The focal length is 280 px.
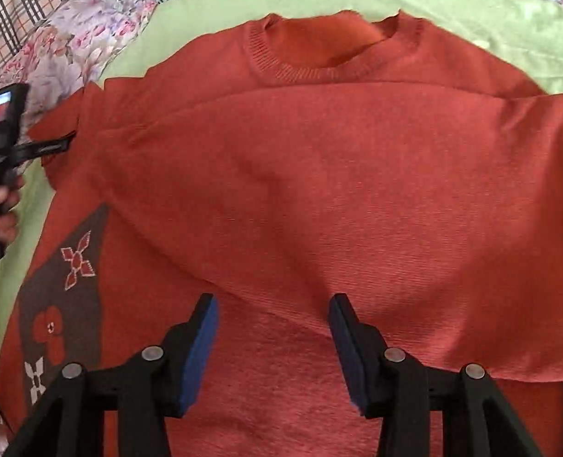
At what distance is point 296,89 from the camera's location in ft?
0.612

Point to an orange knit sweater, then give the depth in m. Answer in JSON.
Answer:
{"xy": [368, 209], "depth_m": 0.143}

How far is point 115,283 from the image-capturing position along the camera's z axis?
17.4 centimetres

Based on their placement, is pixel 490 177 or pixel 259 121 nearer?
pixel 490 177

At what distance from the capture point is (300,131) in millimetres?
173

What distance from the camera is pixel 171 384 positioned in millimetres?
67

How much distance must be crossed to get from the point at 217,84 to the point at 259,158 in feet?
0.364

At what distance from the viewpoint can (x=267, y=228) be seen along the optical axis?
0.515 ft

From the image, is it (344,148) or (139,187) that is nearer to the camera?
(344,148)

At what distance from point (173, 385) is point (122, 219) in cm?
17.1

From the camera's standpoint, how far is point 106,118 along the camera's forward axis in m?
0.290

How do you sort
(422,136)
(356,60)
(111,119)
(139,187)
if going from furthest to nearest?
(111,119)
(139,187)
(356,60)
(422,136)

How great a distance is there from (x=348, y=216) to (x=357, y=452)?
0.118m

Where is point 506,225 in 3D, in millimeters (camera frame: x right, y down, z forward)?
(117, -1, 113)

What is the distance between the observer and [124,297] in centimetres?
16.6

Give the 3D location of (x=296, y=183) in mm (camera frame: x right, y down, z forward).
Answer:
(9, -26, 162)

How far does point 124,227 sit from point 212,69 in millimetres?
169

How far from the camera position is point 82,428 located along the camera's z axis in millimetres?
44
